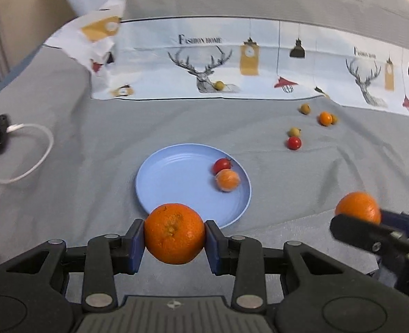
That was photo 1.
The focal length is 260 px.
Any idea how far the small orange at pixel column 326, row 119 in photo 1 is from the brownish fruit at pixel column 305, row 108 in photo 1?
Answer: approximately 6.4 centimeters
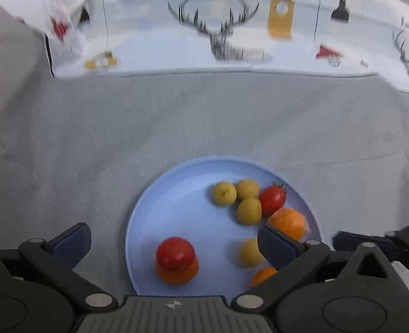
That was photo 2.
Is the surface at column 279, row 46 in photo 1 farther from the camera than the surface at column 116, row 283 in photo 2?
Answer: yes
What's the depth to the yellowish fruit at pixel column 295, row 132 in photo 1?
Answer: approximately 57.2 centimeters
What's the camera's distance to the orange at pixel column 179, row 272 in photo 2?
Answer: approximately 19.6 centimeters
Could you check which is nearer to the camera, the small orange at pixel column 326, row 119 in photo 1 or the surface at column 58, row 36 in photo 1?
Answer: the surface at column 58, row 36 in photo 1
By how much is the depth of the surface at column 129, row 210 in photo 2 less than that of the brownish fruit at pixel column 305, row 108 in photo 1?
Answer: 39.0 centimeters
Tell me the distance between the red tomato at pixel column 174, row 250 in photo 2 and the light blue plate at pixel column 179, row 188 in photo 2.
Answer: approximately 9.4 centimeters
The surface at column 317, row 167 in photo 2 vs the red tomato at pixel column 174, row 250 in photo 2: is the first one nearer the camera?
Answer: no
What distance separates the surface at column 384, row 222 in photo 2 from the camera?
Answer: approximately 27.9 centimeters
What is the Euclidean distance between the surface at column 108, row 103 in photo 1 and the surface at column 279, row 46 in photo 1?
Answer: approximately 53.8 centimeters
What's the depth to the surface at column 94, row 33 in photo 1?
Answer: approximately 56.9 centimeters
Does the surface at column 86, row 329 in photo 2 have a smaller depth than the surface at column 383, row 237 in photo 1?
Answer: yes
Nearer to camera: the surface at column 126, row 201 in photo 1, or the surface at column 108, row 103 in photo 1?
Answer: the surface at column 126, row 201 in photo 1
